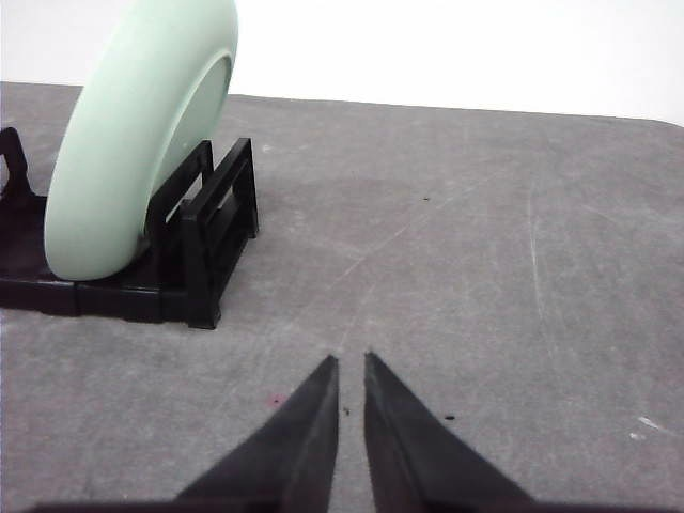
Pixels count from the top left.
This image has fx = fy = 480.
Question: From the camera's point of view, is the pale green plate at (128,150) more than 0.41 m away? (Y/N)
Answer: N.

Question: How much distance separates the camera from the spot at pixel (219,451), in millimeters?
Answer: 226 mm.

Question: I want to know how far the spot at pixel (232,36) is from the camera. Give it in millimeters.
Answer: 276 mm.

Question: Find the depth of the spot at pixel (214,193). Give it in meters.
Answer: 0.280 m.

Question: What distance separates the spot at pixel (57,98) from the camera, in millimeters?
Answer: 631 mm.

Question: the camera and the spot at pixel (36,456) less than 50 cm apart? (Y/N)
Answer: Y.

